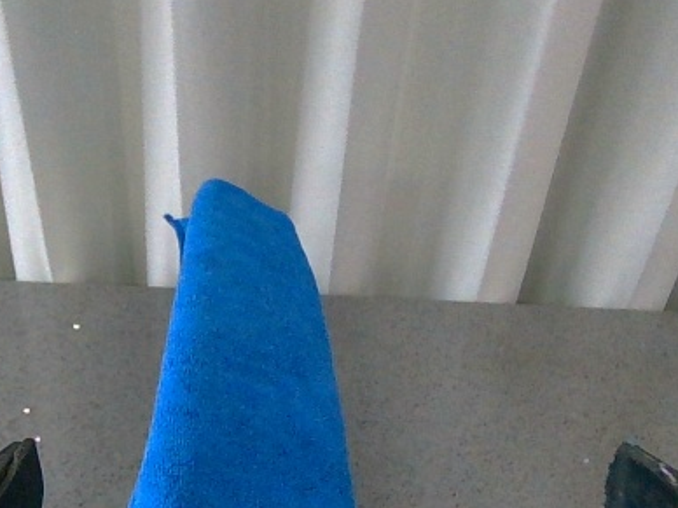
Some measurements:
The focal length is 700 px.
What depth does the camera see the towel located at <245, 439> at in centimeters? 30.4
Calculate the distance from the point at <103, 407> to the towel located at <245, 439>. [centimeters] 26.4
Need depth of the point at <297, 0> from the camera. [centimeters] 61.0
